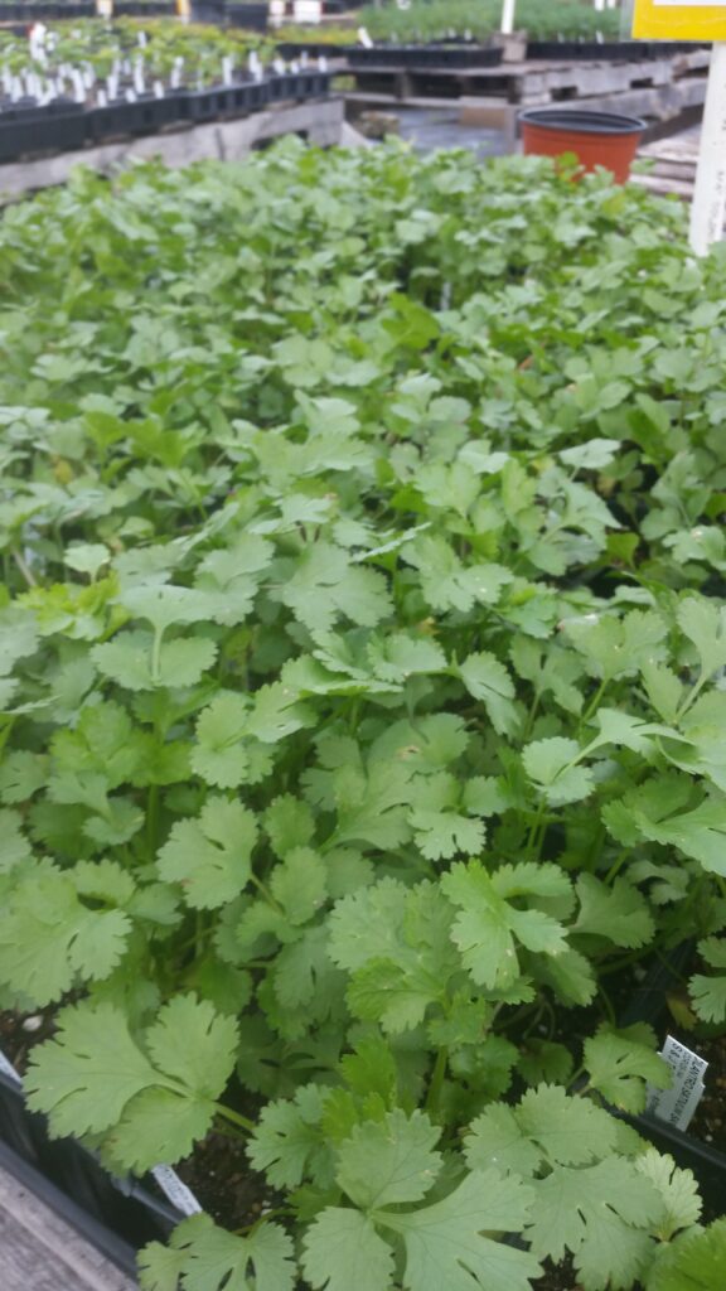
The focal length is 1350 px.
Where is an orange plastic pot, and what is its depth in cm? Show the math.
Position in the image: (582, 138)
Edge pixels: (521, 125), (637, 148)
Apparent size = sqrt((637 - 521)^2 + (148 - 125)^2) = 118 px
True size: about 19.2 cm
Depth = focal length * true size / apparent size = 1350 * 19.2 / 118 = 219.7 cm
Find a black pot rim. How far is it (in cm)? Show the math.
Position in the image: (581, 120)
Edge pixels: (518, 115), (644, 126)
Apparent size = sqrt((644 - 518)^2 + (126 - 115)^2) = 126 px
True size: about 21.1 cm
Depth = focal length * true size / apparent size = 1350 * 21.1 / 126 = 226.1 cm
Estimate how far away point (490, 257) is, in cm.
154.8
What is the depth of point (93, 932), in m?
0.832
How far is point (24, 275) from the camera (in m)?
1.571
